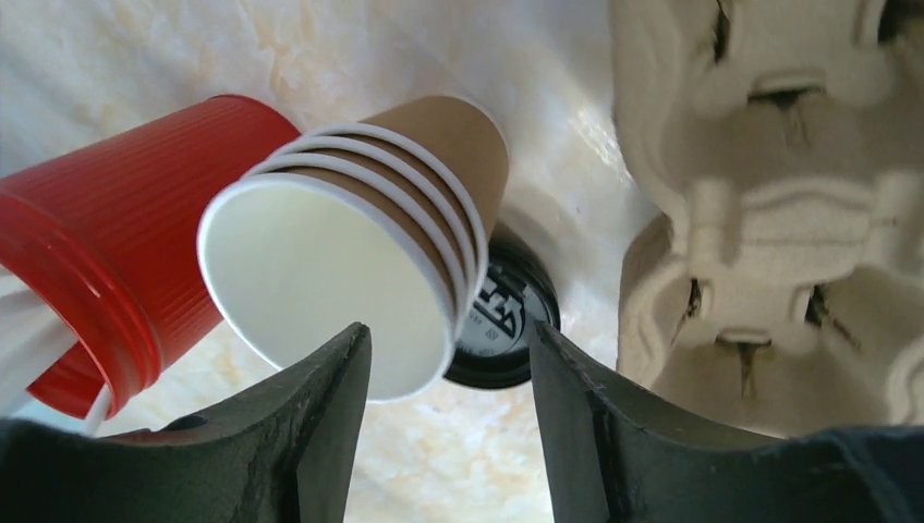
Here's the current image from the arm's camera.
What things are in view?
Paper cups, red cup, black lid, molded drink carrier, gripper fingers

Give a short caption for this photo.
A gripper hovers over disposable cups and a molded carrier on a marbled surface.

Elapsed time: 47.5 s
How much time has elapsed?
The elapsed time is 47.5 seconds.

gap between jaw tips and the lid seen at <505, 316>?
12.5 centimetres

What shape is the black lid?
Round, like a disc

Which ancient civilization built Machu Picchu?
The Inca

